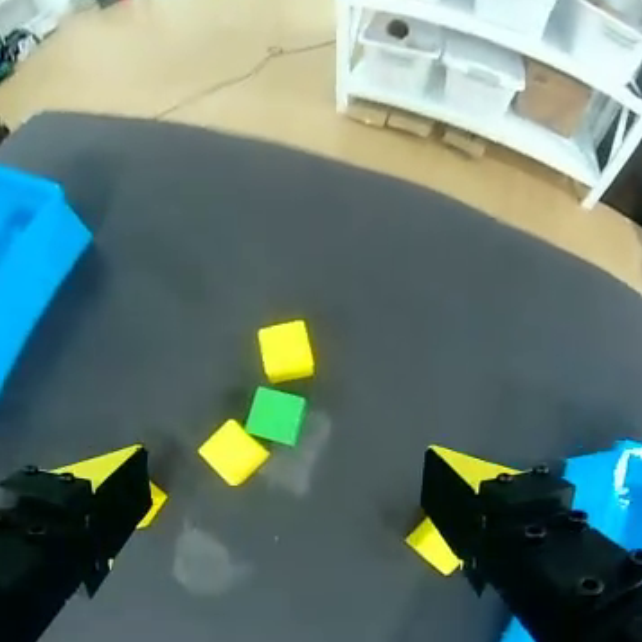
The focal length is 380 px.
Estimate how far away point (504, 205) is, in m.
1.20
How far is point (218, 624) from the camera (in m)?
0.19
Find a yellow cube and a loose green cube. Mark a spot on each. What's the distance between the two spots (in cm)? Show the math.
Yellow cube: pixel (231, 450), depth ≈ 21.4 cm
Loose green cube: pixel (274, 416), depth ≈ 22.1 cm
Gap in the image plane ≈ 3.2 cm
Depth gap = 22.1 − 21.4 = 0.7 cm
Total distance = √(gap in the image plane² + depth gap²) = √(3.2² + 0.7²) = 3.3 cm
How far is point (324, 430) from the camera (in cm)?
24.3
